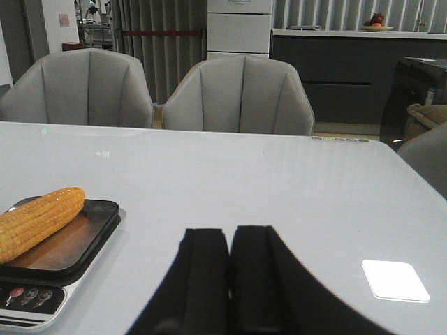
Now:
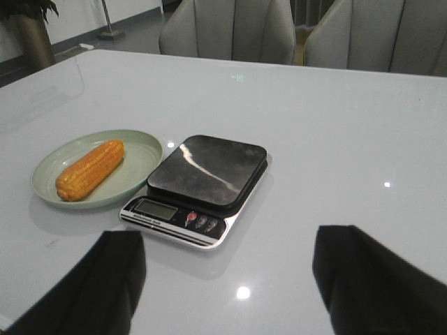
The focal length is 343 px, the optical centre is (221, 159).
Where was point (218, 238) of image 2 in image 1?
[52, 312]
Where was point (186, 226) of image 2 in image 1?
[7, 306]
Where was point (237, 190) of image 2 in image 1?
[81, 251]
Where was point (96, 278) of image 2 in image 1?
on the gripper
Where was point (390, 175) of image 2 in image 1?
[244, 217]
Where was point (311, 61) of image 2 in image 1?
[170, 127]
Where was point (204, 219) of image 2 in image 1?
[35, 292]
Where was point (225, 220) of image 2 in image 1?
[64, 288]
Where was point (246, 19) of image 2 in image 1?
[102, 89]
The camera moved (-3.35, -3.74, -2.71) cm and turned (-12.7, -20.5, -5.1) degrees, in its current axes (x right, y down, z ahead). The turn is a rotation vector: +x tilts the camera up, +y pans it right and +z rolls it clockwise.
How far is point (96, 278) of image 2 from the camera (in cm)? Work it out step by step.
Same point in image 1: it moves with the camera, so can't triangulate
Depth by eye ≈ 8.7 cm
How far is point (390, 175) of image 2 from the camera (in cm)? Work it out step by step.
Same point in image 1: (244, 217)
Lens distortion: small
Corrected for the turn = (244, 217) rotated by (12.7, 20.5, 5.1) degrees = (373, 149)
Parallax in y = 149 - 175 = -26 px
Pixels from centre = 149 - 159 = -10 px
Depth = (focal length × move down - pixels from centre × move ahead) / parallax = (343 × (-3.74) - (-10) × (-2.71)) / (-26) = (-1282.82 - 27.1) / (-26) = -1309.92 / (-26) = 50.4 cm
